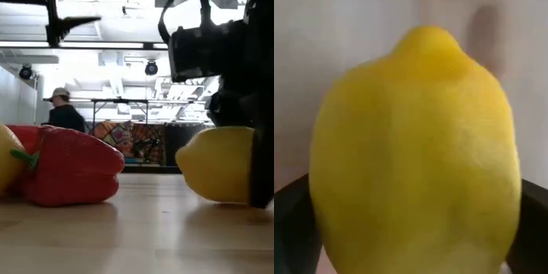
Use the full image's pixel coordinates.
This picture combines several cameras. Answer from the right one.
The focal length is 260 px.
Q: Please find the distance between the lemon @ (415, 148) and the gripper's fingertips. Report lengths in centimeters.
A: 4.7
